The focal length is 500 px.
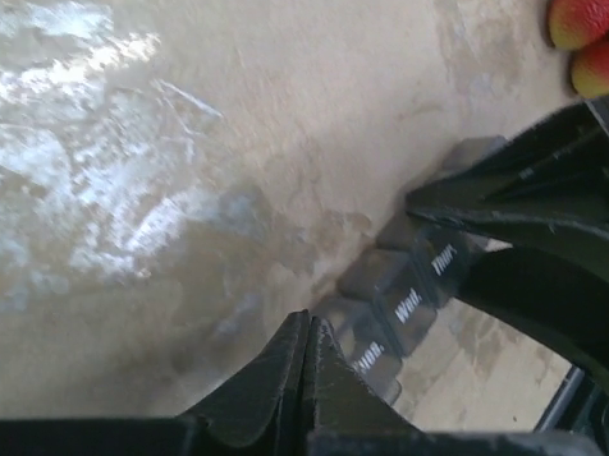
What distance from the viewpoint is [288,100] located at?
0.185 metres

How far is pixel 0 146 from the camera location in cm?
13.0

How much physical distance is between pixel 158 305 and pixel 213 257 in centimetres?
2.4

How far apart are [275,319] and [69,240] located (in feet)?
0.250

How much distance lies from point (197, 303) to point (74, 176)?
54 mm

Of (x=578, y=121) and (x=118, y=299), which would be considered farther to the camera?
(x=578, y=121)

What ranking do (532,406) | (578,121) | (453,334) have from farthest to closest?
(532,406), (453,334), (578,121)

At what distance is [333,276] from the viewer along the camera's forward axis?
0.662 feet

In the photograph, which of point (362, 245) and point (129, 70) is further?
point (362, 245)

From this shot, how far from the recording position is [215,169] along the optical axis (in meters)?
0.168

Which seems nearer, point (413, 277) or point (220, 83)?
point (220, 83)

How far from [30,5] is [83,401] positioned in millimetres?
108

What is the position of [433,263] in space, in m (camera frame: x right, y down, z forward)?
(0.053, 0.015, 0.204)

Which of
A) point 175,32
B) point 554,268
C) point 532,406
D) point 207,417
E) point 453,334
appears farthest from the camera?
point 532,406

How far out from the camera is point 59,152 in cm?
13.9

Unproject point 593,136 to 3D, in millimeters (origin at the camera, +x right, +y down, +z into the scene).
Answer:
(99, -32, 165)

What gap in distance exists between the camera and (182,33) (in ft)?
0.520

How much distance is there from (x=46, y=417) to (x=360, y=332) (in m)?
0.101

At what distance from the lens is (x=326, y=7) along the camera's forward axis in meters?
0.194

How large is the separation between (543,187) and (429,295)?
0.062 m

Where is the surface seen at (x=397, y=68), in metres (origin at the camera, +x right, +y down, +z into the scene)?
(0.041, -0.071, 0.221)

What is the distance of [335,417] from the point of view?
75mm

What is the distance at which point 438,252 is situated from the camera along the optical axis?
8.11 inches
